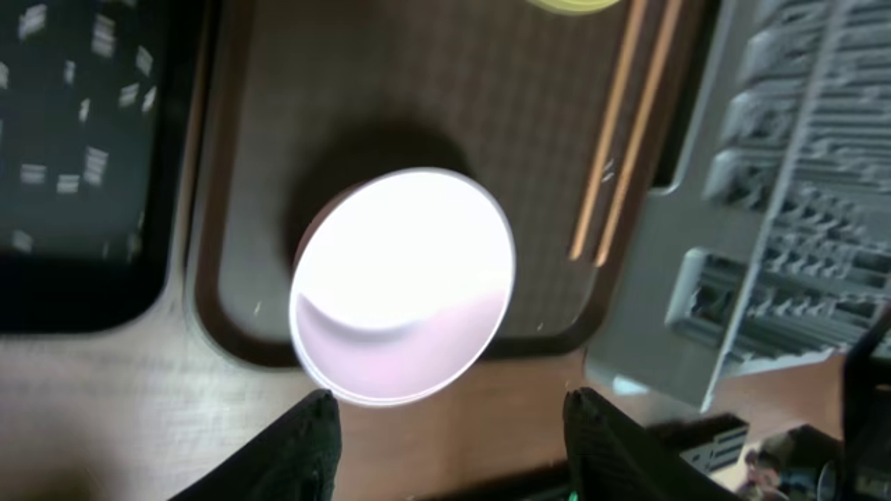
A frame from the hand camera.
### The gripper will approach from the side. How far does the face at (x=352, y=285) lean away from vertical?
87°

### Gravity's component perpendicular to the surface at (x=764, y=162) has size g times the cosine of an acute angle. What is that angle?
90°

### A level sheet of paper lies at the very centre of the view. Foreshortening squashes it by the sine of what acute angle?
55°

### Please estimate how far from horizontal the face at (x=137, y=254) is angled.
1°

